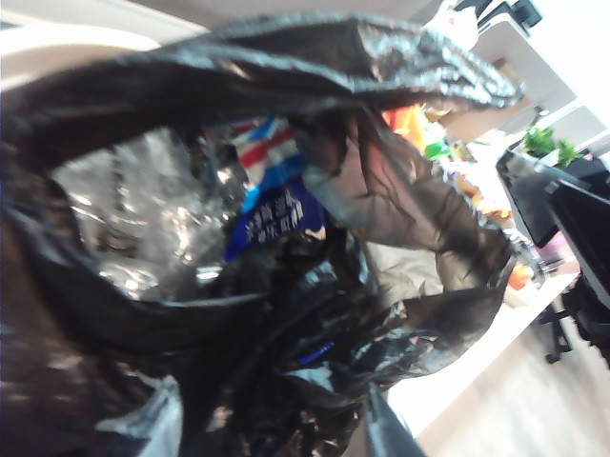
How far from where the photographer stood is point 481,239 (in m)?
0.179

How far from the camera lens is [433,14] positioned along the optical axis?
88.5 centimetres

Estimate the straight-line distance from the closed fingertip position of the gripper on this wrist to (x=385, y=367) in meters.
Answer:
0.070

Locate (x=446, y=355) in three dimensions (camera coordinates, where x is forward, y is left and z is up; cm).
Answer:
(16.2, -5.0, -4.7)

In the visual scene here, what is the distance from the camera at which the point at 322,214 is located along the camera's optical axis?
0.264 meters

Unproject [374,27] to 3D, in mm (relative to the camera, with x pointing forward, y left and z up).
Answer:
(176, -25, 82)

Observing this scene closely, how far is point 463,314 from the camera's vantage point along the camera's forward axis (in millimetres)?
160

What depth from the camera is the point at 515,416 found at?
8.049ft

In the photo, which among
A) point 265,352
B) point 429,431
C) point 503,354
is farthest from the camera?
point 503,354

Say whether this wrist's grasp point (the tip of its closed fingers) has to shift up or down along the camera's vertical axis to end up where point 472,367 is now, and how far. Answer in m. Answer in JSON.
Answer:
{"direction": "down", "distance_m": 0.230}

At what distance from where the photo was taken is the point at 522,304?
109.4cm

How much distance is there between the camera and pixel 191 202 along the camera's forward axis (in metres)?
0.208

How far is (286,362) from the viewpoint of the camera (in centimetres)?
15.4

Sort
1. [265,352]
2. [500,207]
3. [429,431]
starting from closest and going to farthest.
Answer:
1. [265,352]
2. [500,207]
3. [429,431]

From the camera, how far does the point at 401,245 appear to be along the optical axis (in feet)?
0.717

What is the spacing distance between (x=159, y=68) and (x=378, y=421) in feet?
0.365

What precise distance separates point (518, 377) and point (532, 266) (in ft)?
5.900

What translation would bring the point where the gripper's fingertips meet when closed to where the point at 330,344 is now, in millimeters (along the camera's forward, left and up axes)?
(62, -15, -4)

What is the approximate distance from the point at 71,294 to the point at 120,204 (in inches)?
2.89

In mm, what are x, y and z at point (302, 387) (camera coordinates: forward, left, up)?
(152, 4, -55)

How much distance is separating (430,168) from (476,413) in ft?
7.740

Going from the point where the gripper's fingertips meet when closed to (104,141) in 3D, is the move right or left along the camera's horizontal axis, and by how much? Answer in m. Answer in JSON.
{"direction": "left", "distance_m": 0.052}

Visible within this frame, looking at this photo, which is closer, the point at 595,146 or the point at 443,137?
the point at 443,137

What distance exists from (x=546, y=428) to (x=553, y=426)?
0.402 ft

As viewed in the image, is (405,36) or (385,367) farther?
(405,36)

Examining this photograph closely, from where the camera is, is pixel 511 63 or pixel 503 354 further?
pixel 503 354

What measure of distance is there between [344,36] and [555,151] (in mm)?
1499
